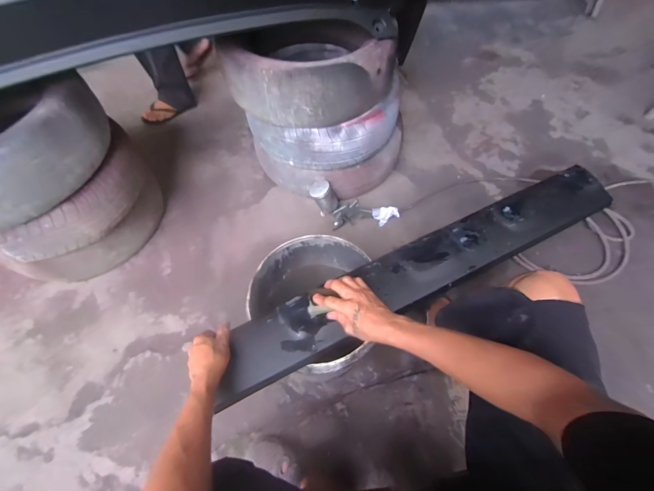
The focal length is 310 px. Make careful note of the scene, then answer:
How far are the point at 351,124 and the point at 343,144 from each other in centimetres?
6.4

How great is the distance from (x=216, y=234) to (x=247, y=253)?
5.19 inches

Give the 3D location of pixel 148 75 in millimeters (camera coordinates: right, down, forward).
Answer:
(-779, -742, 1358)

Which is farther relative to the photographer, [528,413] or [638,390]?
[638,390]

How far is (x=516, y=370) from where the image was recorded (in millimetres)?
416

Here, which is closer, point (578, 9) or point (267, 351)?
point (267, 351)

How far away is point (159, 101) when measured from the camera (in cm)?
141.5

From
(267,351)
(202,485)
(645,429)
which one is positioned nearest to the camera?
(645,429)

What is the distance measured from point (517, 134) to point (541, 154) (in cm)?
14.0

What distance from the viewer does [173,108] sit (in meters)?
1.434

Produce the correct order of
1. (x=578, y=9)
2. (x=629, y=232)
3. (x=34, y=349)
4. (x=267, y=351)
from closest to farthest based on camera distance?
(x=267, y=351)
(x=34, y=349)
(x=629, y=232)
(x=578, y=9)

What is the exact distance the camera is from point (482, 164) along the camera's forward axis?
1.363m

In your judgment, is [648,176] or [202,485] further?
[648,176]

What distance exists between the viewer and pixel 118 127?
95.3 centimetres

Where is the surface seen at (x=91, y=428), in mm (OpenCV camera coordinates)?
(-653, 506, 863)

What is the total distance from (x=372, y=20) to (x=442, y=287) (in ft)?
2.383

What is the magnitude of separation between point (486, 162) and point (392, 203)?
1.550 feet

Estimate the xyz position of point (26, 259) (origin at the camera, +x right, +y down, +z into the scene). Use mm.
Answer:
(-840, 39, 873)

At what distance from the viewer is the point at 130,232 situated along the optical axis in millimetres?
1071

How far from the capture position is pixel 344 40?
1131mm

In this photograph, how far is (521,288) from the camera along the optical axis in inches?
21.78

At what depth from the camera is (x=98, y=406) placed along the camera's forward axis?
34.95 inches

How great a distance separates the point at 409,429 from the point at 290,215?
0.826m
